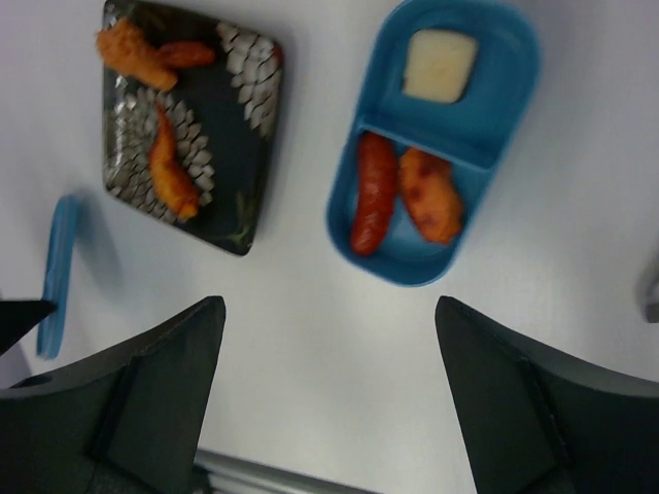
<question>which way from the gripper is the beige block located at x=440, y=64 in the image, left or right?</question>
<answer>right</answer>
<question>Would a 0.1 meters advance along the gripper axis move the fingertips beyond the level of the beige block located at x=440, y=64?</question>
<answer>No.</answer>
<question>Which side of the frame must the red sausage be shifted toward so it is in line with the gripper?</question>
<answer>left</answer>
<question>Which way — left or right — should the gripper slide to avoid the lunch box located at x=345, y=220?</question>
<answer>left</answer>
